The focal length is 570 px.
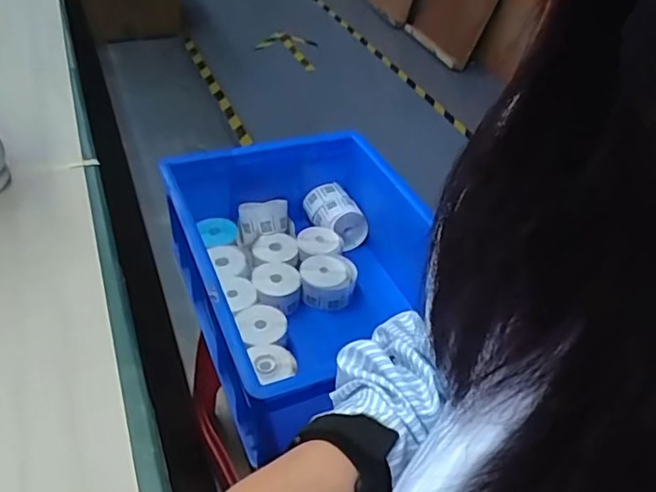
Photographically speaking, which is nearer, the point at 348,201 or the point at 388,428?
the point at 388,428

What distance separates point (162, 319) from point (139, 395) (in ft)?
3.268

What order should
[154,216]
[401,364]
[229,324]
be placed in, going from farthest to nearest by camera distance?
1. [154,216]
2. [229,324]
3. [401,364]

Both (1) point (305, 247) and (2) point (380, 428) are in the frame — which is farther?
(1) point (305, 247)

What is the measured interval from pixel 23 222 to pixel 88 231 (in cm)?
5.2

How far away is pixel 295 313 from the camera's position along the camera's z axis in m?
0.768

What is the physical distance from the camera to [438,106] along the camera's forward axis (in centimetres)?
227.5

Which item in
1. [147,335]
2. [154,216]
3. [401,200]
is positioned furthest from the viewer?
[154,216]

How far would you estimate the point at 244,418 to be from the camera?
639mm

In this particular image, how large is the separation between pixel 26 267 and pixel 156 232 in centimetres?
120.7

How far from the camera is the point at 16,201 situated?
49.3 centimetres

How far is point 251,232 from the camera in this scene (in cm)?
82.7

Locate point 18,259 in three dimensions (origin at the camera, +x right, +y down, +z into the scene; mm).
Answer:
(-252, 11, 464)

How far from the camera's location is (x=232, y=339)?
1.798 feet

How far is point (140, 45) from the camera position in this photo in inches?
99.24

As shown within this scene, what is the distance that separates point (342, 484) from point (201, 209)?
59.6 cm

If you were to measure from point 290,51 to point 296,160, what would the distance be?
1725 mm

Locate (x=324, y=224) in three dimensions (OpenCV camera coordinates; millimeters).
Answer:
(-6, -32, 849)

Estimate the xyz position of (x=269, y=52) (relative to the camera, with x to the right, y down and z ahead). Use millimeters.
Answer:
(-240, -800, 2357)

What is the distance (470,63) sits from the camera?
245.8 cm

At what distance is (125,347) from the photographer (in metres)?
0.367

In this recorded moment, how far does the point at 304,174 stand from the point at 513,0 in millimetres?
1857
